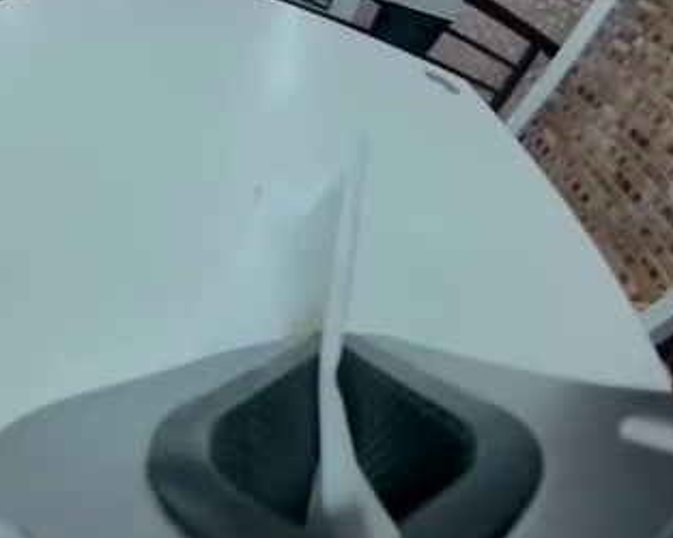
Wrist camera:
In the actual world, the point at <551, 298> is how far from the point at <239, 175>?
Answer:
21.8 centimetres
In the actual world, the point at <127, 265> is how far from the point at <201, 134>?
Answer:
9.2 centimetres
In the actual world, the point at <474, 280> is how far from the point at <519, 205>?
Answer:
13.1 centimetres
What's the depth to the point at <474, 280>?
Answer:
18.8 centimetres
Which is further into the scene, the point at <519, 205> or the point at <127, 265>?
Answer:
the point at <519, 205>
